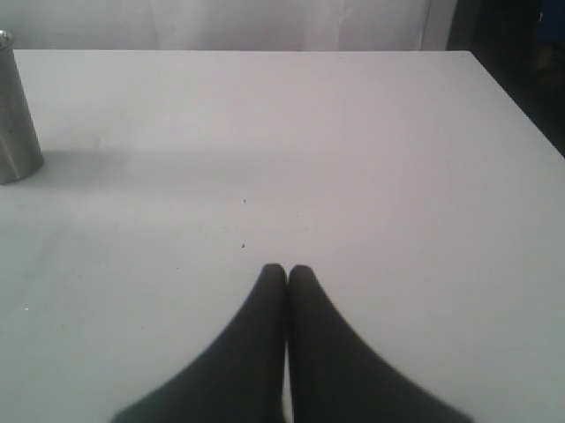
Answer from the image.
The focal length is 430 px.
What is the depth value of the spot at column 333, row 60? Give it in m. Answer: 0.674 meters
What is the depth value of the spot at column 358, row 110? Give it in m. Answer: 0.534 meters
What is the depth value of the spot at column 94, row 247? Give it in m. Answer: 0.345 meters
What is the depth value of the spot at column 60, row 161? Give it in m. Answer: 0.446 meters
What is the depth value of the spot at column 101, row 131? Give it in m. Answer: 0.496 meters
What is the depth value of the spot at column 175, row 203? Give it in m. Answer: 0.389 meters
